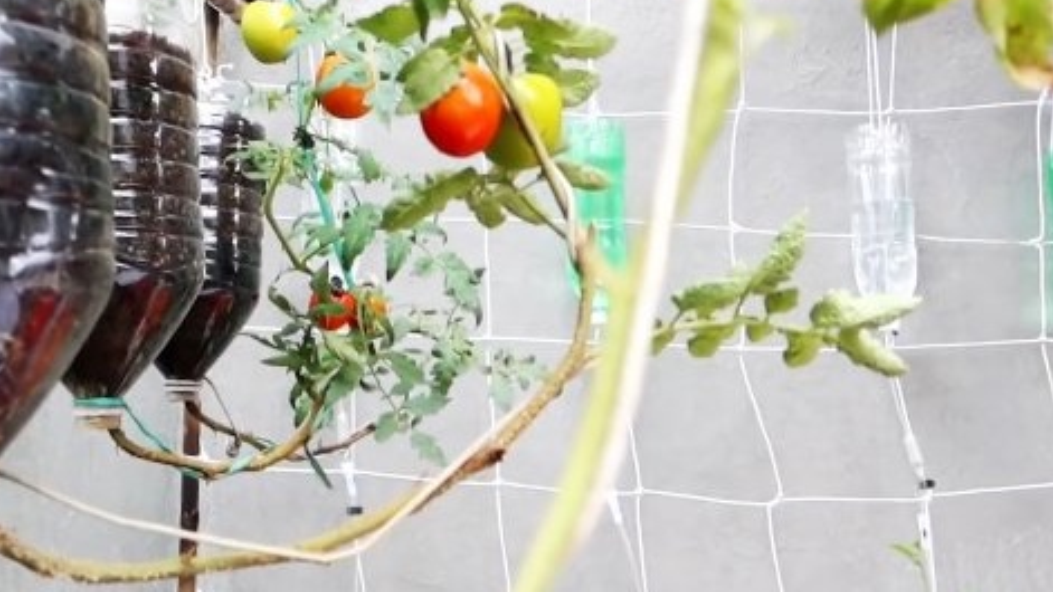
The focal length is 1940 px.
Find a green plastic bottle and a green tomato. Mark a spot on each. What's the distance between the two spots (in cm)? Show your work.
Green plastic bottle: pixel (600, 202), depth: about 205.1 cm
Green tomato: pixel (539, 115), depth: about 107.8 cm
Difference in the image plane: about 14.9 cm
Depth difference = 205.1 - 107.8 = 97.3 cm
Distance = sqrt(difference in the image plane^2 + depth difference^2) = sqrt(14.9^2 + 97.3^2) = 98.4 cm
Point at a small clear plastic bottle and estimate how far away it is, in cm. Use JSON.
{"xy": [881, 211], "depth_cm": 215.6}
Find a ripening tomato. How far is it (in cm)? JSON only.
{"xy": [466, 115], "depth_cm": 105.8}
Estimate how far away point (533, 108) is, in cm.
107.3
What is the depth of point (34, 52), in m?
0.960
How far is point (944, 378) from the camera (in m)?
2.147
